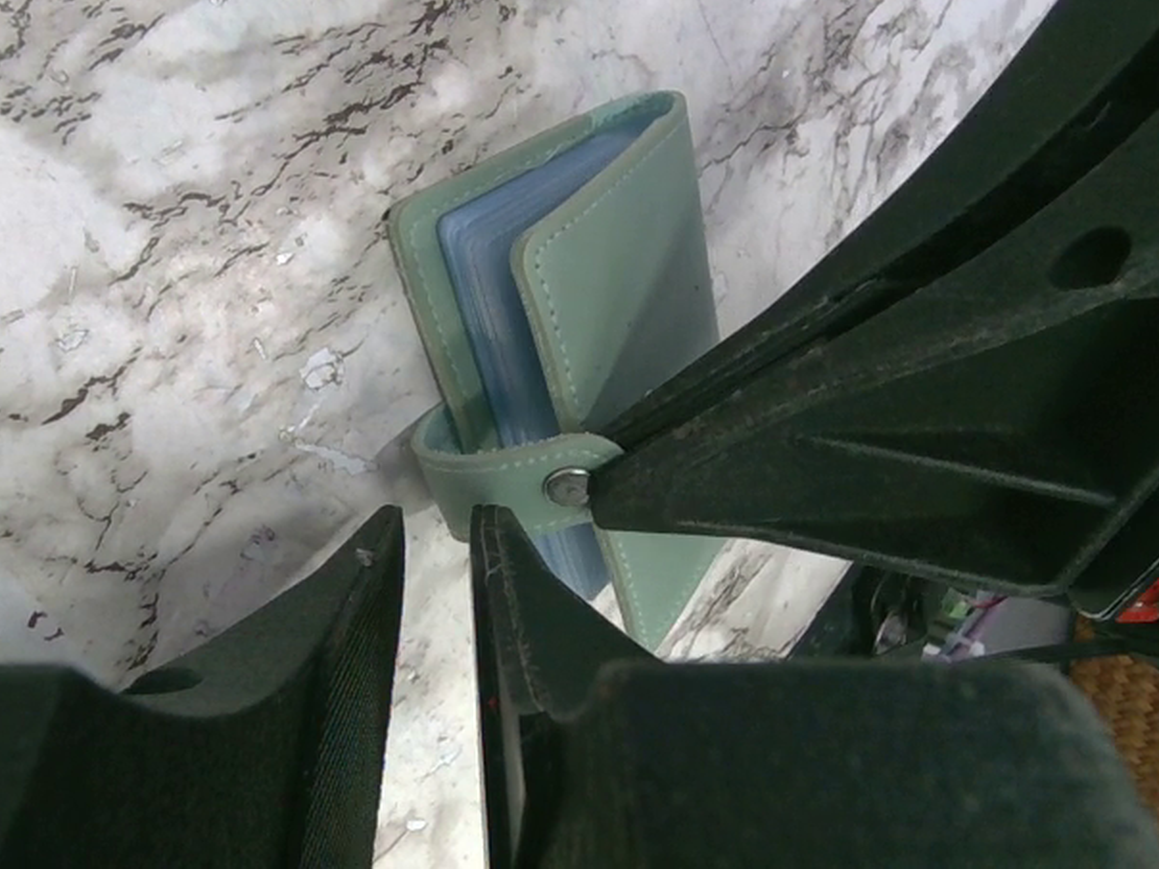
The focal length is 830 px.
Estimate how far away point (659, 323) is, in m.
0.17
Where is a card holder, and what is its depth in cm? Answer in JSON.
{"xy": [609, 259], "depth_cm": 15.7}
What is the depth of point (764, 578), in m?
0.29
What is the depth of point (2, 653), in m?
0.12
